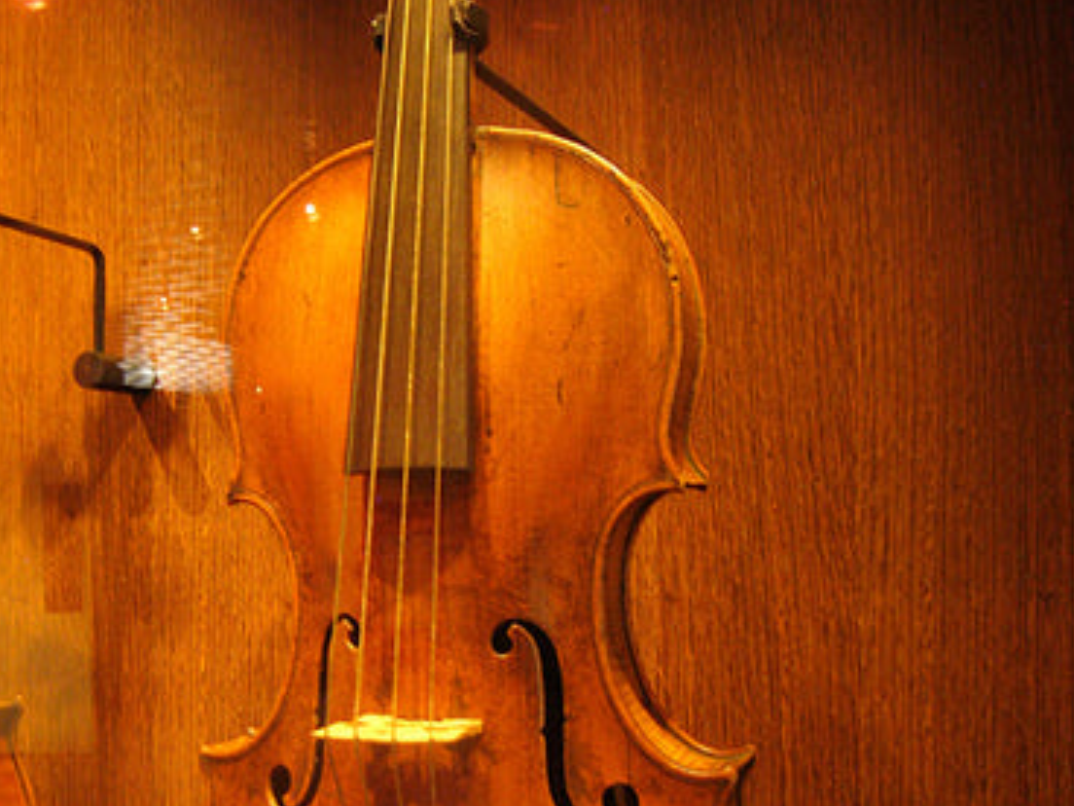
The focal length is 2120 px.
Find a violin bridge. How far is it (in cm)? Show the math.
Position in the image: (401, 731)
Endpoints: (319, 728), (480, 731)
Size in pixels = √((480 − 319)² + (731 − 728)²) = 161 px
Physical size ≈ 4.7 cm
Depth = focal length × physical size ÷ size in pixels = 2120 × 4.7 ÷ 161 = 61.9 cm
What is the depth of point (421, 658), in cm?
63.2
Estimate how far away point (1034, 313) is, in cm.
73.3
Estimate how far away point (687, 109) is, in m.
0.79
